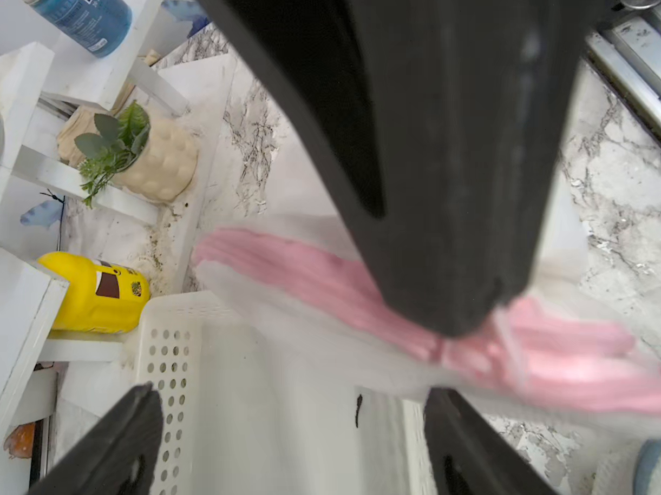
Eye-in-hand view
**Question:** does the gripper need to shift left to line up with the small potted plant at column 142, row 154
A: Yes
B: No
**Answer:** A

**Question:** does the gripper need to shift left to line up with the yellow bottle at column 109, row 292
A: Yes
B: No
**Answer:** A

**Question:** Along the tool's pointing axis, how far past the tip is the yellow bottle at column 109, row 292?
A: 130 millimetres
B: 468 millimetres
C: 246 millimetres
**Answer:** C

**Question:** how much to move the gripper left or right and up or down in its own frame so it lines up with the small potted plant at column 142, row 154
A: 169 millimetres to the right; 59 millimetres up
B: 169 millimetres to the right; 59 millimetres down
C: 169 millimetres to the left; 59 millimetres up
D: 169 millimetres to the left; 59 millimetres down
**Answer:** D

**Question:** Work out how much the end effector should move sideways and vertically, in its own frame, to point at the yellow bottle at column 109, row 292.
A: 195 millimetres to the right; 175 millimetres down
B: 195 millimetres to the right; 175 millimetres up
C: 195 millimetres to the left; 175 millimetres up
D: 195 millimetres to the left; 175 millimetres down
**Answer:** D

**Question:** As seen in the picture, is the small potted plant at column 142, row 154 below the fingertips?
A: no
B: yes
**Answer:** A

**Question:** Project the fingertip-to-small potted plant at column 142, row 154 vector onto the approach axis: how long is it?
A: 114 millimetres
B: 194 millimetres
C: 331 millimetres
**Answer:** C

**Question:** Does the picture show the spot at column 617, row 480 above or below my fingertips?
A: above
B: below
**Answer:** B

